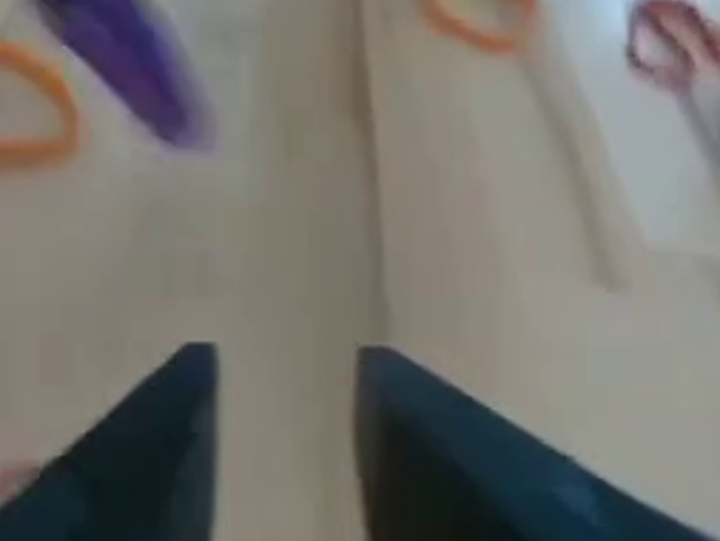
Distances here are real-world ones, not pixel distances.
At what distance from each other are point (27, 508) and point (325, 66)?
1.005ft

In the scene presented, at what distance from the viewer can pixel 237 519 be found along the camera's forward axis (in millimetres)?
211

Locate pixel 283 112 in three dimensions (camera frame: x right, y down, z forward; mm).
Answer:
(-28, -56, 326)

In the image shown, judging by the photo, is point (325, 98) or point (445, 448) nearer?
point (445, 448)

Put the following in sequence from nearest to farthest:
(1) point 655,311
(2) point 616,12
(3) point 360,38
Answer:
(1) point 655,311
(3) point 360,38
(2) point 616,12

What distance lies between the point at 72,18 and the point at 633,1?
364mm

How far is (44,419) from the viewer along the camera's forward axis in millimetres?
212

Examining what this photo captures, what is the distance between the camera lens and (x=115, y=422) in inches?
3.15

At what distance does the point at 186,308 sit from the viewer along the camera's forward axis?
0.250 m

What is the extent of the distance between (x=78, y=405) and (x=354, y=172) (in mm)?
134

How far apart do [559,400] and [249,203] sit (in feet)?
0.352

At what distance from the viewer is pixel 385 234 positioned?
0.296 meters

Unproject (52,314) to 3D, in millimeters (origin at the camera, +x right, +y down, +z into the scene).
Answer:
(-81, 12, 234)

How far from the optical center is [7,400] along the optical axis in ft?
0.698

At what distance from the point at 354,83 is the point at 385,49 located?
3.2cm

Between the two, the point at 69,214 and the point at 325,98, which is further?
the point at 325,98

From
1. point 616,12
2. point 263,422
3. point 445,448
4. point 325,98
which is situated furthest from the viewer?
point 616,12

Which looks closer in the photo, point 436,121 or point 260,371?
point 260,371

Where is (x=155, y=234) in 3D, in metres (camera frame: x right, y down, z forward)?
(-0.061, -0.010, 0.266)

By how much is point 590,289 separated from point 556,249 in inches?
0.70

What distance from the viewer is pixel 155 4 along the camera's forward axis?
0.352 metres

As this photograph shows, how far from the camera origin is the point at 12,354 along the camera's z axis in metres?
0.222

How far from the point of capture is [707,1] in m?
0.497
